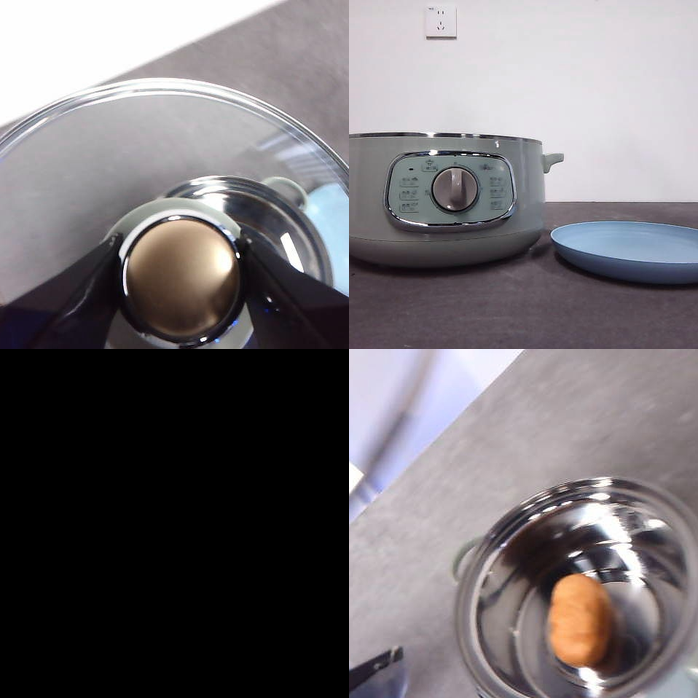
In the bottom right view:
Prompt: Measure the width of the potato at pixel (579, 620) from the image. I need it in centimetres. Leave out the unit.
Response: 6.3

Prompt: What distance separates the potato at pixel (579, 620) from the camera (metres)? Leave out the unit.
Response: 0.385

